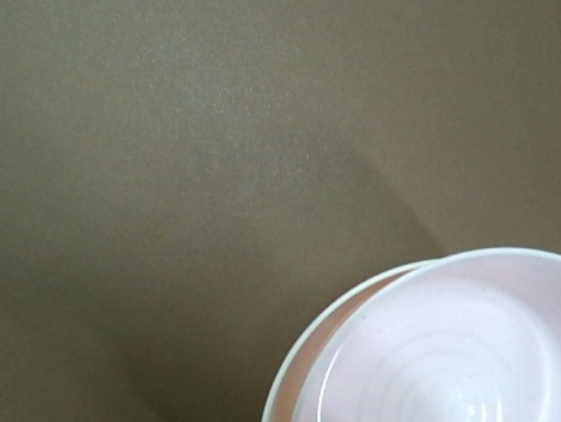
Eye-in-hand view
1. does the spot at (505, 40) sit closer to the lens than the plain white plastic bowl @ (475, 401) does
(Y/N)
N
